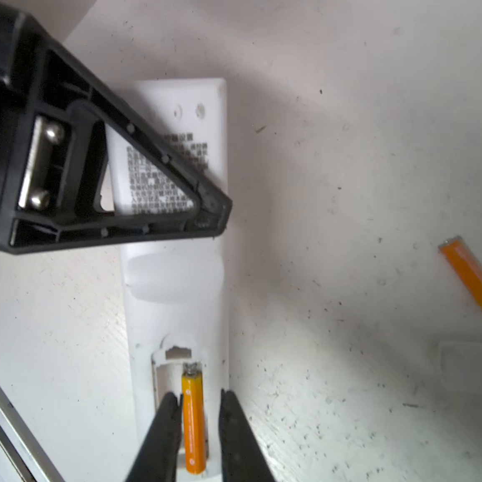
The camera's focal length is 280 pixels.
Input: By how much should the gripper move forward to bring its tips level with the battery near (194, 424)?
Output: 0.016 metres.
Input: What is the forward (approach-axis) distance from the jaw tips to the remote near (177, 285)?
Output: 0.040 metres.
